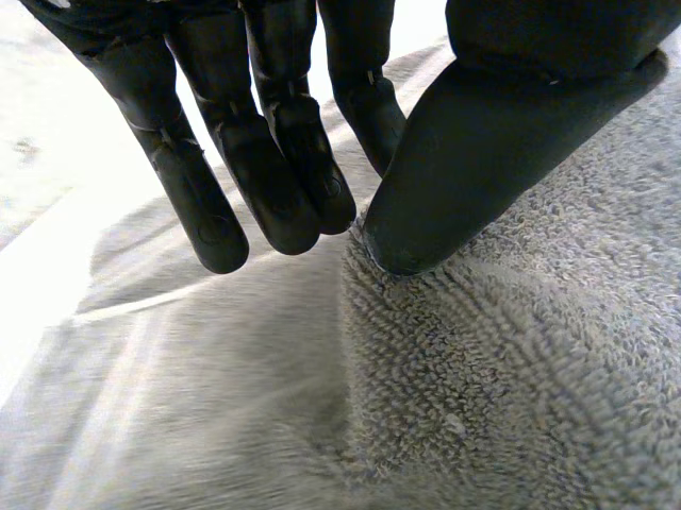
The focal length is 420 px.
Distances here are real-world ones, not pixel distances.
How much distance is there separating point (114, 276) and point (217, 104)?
0.21 meters

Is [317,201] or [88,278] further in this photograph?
[88,278]

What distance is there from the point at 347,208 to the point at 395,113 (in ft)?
0.13

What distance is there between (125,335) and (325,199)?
15.0 cm

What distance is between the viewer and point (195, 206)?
0.397ft

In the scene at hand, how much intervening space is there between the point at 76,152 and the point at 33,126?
55mm

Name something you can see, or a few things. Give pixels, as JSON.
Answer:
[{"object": "towel", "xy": [511, 404]}]

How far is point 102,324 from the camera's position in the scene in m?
0.23

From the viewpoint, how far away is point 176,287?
232 millimetres

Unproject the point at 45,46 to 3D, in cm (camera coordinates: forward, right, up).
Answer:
(53.6, -38.4, 27.6)

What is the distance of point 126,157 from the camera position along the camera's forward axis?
569 mm

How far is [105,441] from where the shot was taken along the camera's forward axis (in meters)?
0.17

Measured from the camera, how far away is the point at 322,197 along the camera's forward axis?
0.445 ft

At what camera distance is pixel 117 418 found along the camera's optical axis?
17.7 centimetres

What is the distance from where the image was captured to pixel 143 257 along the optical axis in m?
0.29

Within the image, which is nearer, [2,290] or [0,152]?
[2,290]

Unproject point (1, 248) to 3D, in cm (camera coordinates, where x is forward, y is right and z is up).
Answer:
(50.4, -41.4, 1.3)

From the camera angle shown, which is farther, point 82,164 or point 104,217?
point 82,164
